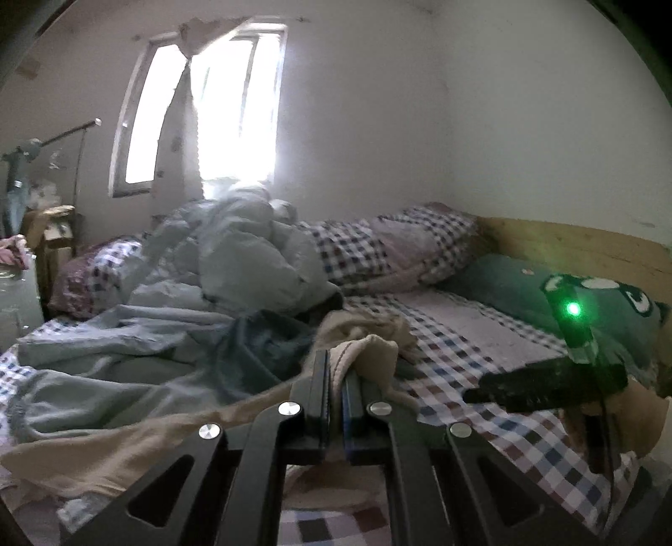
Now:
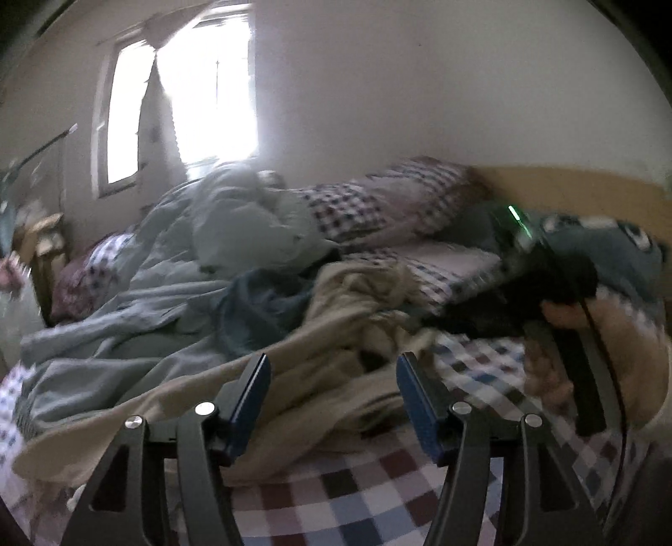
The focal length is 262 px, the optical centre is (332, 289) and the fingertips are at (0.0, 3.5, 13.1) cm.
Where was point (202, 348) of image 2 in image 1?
[197, 381]
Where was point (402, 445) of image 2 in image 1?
[376, 503]
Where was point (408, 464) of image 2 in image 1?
[379, 520]
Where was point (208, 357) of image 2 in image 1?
[201, 391]
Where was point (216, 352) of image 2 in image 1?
[210, 387]
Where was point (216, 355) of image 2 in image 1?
[209, 390]
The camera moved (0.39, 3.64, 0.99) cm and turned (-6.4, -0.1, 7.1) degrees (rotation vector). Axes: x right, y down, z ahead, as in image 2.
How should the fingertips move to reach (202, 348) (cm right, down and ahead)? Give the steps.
In image 1: (197, 381)
Lens distortion: too large to triangulate
Depth by eye ≈ 30.4 cm
Right of the camera ≈ -16.8 cm
Down from the camera ≈ 7.6 cm
From the fingertips = (right, down, depth) - fingertips = (-16.8, 7.6, 30.4) - (0.0, 3.5, 13.1) = (-16.8, 4.1, 17.3) cm
Between the fingers? no
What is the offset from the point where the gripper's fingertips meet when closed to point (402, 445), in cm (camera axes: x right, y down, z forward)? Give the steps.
In image 1: (376, 503)
Lens distortion: too large to triangulate
Depth by eye ≈ 19.4 cm
Right of the camera ≈ 6.1 cm
Down from the camera ≈ 13.6 cm
From the fingertips = (right, down, depth) - fingertips = (6.1, 13.6, 19.4) - (0.0, 3.5, 13.1) = (6.1, 10.1, 6.3) cm
Between the fingers? no
